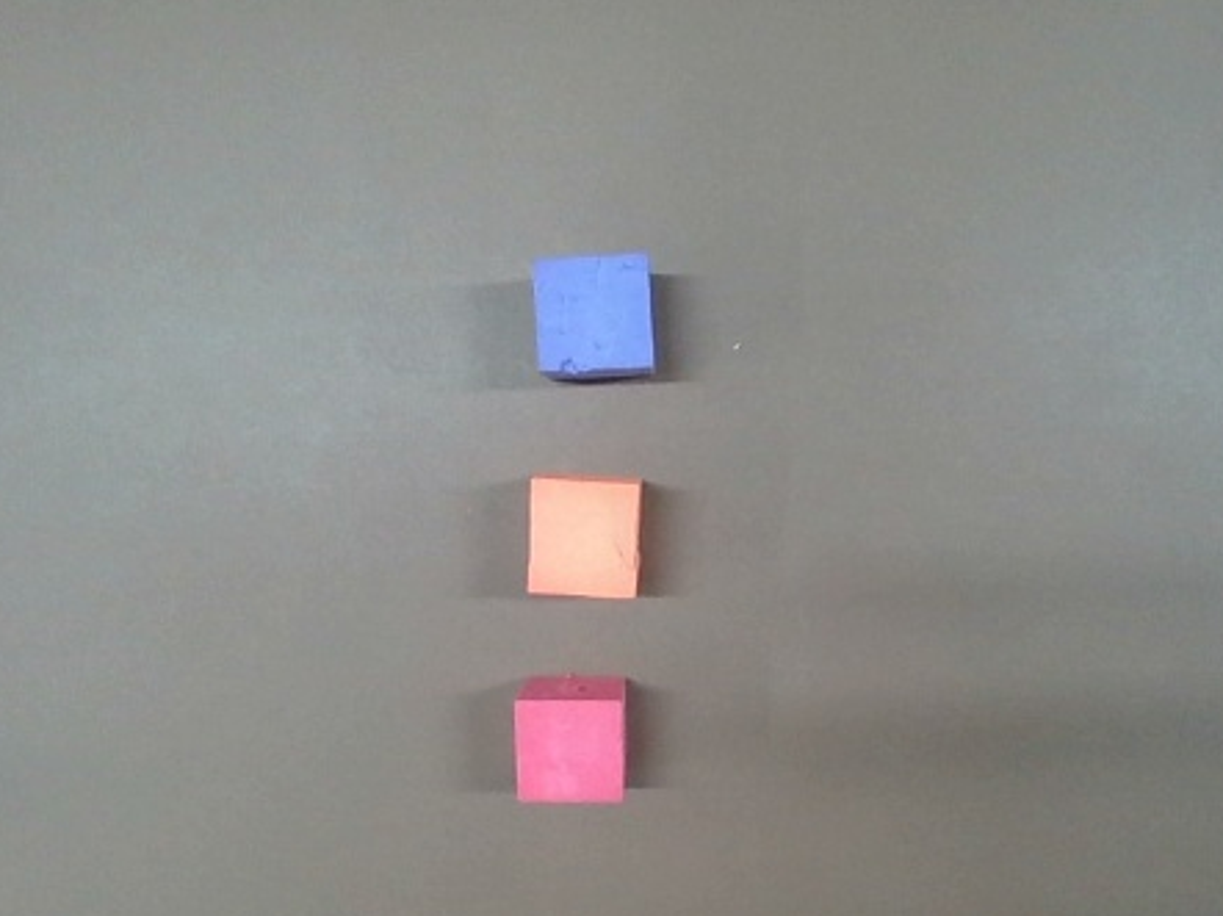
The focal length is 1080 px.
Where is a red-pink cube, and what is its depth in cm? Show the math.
Location: (574, 740)
Edges: (571, 676), (571, 803)
Size in the image = 803 - 676 = 127 px
True size ~ 7.4 cm
Depth = focal length * true size / size in the image = 1080 * 7.4 / 127 = 62.9 cm
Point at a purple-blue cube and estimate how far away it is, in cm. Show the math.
Location: (596, 316)
Edges: (590, 255), (598, 379)
Size in the image = sqrt((598 - 590)**2 + (379 - 255)**2) = 124 px
True size ~ 6.4 cm
Depth = focal length * true size / size in the image = 1080 * 6.4 / 124 = 55.7 cm
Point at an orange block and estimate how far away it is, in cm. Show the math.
Location: (585, 541)
Edges: (583, 595), (587, 477)
Size in the image = sqrt((587 - 583)**2 + (595 - 477)**2) = 118 px
True size ~ 6.5 cm
Depth = focal length * true size / size in the image = 1080 * 6.5 / 118 = 59.5 cm
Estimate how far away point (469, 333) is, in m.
0.626
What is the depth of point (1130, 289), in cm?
62.0
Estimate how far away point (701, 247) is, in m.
0.618
